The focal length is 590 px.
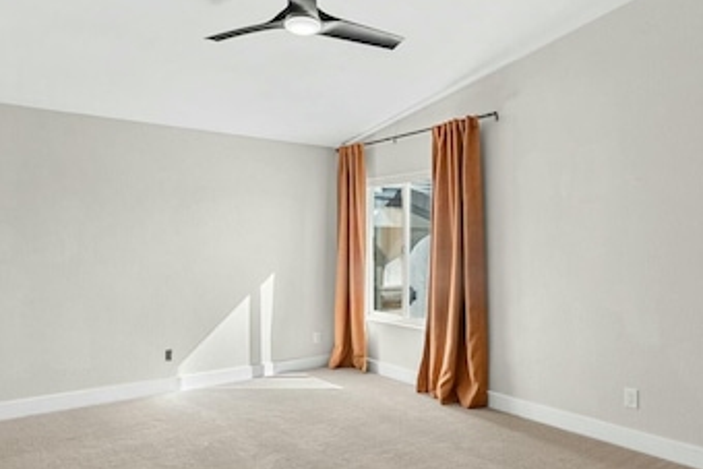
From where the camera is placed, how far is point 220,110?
5.01 meters

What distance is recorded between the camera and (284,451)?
370cm

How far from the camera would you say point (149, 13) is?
11.4 feet

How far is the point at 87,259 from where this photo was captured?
4696mm

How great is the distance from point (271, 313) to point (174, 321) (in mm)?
1034

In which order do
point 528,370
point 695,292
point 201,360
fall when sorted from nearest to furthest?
point 695,292
point 528,370
point 201,360

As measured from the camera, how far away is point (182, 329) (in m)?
5.23

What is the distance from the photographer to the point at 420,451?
372 cm

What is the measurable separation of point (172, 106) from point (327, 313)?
270 centimetres

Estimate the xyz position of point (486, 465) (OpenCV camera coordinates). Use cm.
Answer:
(80, 137, 347)

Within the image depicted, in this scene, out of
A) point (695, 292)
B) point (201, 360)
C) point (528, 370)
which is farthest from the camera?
point (201, 360)

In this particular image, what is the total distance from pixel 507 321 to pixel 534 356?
35 centimetres

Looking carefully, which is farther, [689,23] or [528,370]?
[528,370]

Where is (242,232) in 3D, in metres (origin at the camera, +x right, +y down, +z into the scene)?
(-1.04, -0.01, 5.66)

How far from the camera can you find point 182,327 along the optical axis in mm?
5227

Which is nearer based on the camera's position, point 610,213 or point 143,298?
point 610,213

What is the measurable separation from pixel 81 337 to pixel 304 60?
2.77m

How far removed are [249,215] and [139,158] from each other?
46.0 inches

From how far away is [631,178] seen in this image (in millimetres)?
3881

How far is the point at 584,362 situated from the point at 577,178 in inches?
50.5

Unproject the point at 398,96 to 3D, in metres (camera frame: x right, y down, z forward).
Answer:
(0.40, -1.19, 5.19)

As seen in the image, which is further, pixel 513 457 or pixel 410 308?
pixel 410 308

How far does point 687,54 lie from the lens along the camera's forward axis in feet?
11.9
